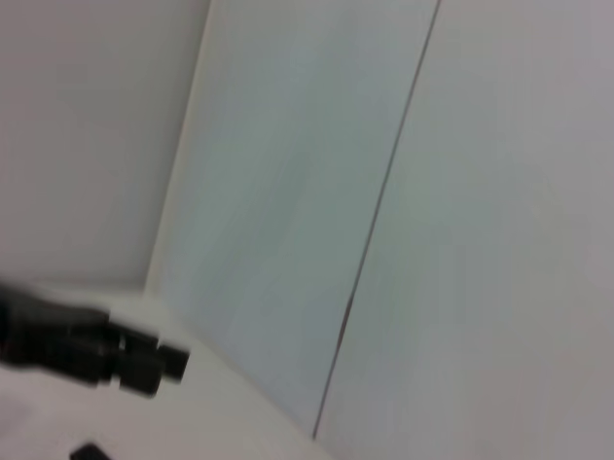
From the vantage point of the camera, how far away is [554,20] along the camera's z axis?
1.435ft

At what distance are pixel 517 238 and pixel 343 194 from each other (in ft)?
0.631

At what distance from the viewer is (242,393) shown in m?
0.655

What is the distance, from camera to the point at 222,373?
68.6cm

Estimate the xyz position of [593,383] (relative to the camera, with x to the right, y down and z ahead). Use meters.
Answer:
(0.195, 0.105, 0.404)

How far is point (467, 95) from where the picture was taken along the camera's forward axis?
48.9 centimetres

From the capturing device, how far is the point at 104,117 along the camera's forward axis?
74.5 centimetres

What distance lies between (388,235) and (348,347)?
0.119m

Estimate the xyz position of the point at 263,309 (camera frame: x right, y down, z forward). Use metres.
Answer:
(-0.050, 0.092, 0.677)

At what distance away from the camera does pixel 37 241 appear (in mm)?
752

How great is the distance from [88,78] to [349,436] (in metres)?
0.508

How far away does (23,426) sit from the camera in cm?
49.3

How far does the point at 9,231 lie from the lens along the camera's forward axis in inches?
28.59

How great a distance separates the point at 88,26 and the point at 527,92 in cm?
50.3

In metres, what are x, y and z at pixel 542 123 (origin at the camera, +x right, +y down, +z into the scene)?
(0.175, -0.079, 0.439)

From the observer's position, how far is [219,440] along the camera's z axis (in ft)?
1.822

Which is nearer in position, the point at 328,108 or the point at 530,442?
the point at 530,442

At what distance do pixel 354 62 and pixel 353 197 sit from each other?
0.441 ft

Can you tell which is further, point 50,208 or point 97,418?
point 50,208

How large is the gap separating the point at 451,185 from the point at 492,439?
204 millimetres

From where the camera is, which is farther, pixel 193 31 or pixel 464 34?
pixel 193 31
